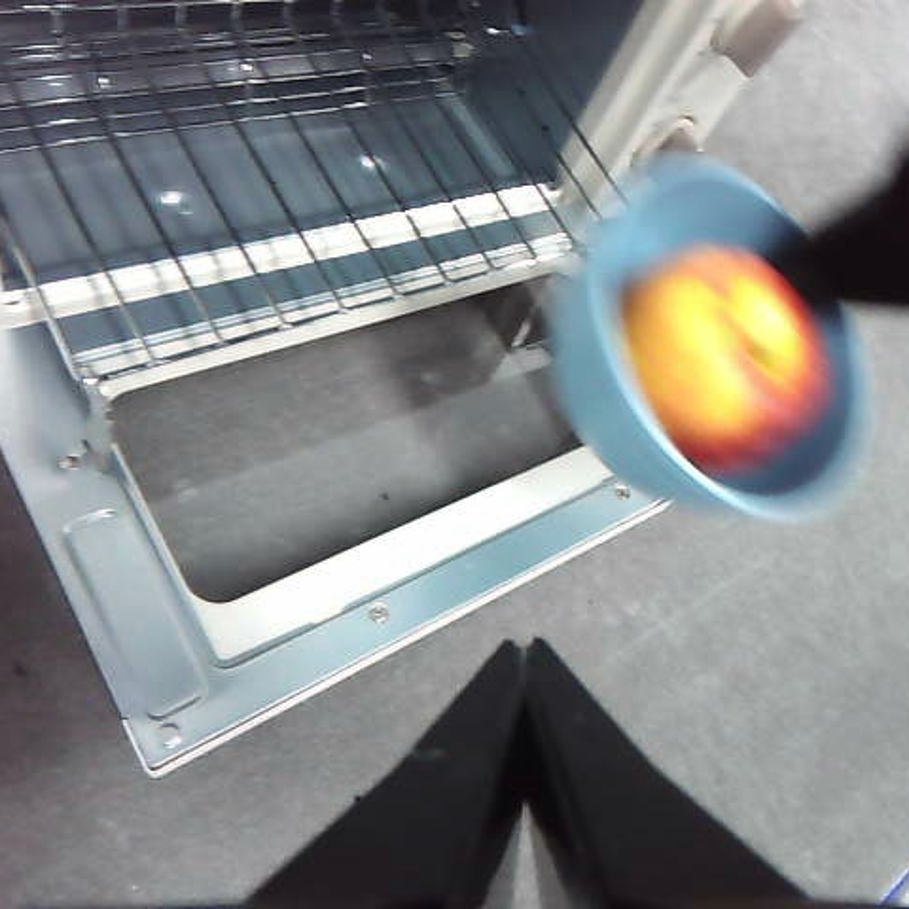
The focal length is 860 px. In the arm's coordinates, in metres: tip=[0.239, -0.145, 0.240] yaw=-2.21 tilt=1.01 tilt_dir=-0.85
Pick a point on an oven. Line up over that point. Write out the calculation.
Oven: at (311, 417)
Spot straight below the gripper: (324, 902)
Error right in the picture ≈ -0.033 m
Error up in the picture ≈ 0.190 m
Picture right, in the arm's axes = (cos(yaw), sin(yaw)) = (cos(-2.21), sin(-2.21)) = (-0.597, -0.803)
Picture up, in the arm's axes = (-sin(yaw), cos(yaw)) = (0.803, -0.597)
Move = error right * picture right + error up * picture up = -0.033 * (-0.597, -0.803) + 0.190 * (0.803, -0.597) = (0.172, -0.087) m
Target = tip + move = (0.239, -0.145) + (0.172, -0.087) = (0.411, -0.232) m
Distance to move = sqrt(0.172^2 + (-0.087)^2) = 0.193 m
Lined up to begin with (within 0.02 m)? 0.193 >= 0.02, so no
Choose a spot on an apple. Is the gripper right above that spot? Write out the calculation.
Apple: at (724, 341)
Spot straight below the gripper: (324, 902)
Error right in the picture ≈ 0.087 m
Error up in the picture ≈ 0.142 m
Picture right, in the arm's axes = (cos(yaw), sin(yaw)) = (cos(-2.21), sin(-2.21)) = (-0.597, -0.803)
Picture up, in the arm's axes = (-sin(yaw), cos(yaw)) = (0.803, -0.597)
Move = error right * picture right + error up * picture up = 0.087 * (-0.597, -0.803) + 0.142 * (0.803, -0.597) = (0.062, -0.155) m
Target = tip + move = (0.239, -0.145) + (0.062, -0.155) = (0.301, -0.300) m
Distance to move = sqrt(0.062^2 + (-0.155)^2) = 0.167 m
Lined up (within 0.02 m)? 0.167 >= 0.02, so no
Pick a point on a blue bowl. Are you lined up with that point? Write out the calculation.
Blue bowl: at (690, 199)
Spot straight below the gripper: (324, 902)
Error right in the picture ≈ 0.079 m
Error up in the picture ≈ 0.201 m
Picture right, in the arm's axes = (cos(yaw), sin(yaw)) = (cos(-2.21), sin(-2.21)) = (-0.597, -0.803)
Picture up, in the arm's axes = (-sin(yaw), cos(yaw)) = (0.803, -0.597)
Move = error right * picture right + error up * picture up = 0.079 * (-0.597, -0.803) + 0.201 * (0.803, -0.597) = (0.114, -0.183) m
Target = tip + move = (0.239, -0.145) + (0.114, -0.183) = (0.353, -0.328) m
Distance to move = sqrt(0.114^2 + (-0.183)^2) = 0.216 m
Lined up (within 0.02 m)? 0.216 >= 0.02, so no
